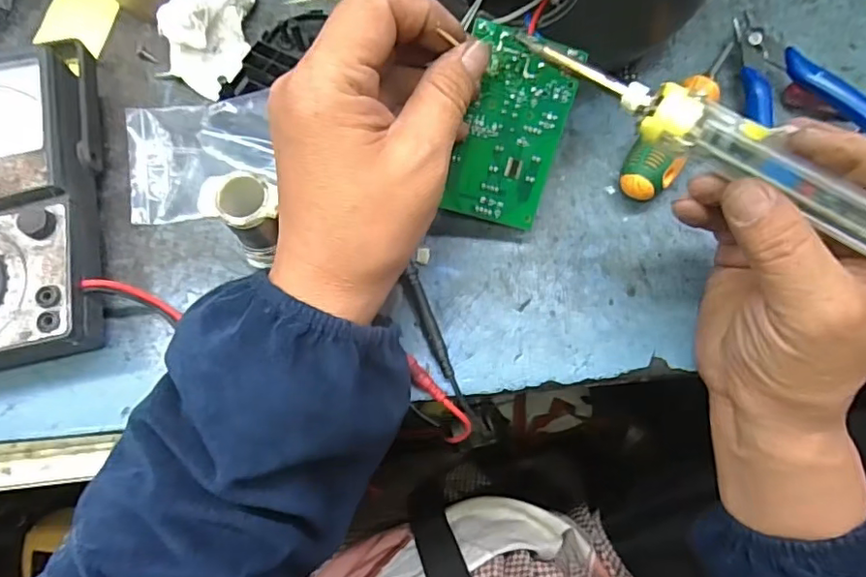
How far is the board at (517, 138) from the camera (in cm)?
30.5
